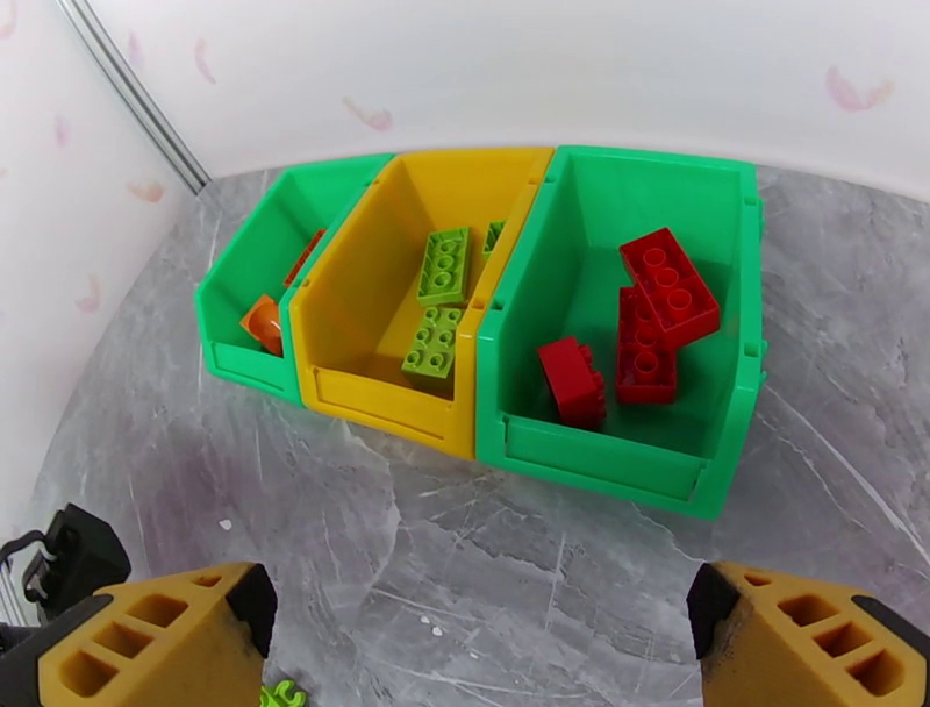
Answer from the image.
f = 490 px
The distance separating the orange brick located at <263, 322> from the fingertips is 0.326 m.
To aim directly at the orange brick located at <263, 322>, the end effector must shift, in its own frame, down.
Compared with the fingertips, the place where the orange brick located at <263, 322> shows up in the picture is higher.
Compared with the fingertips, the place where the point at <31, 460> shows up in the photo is higher.
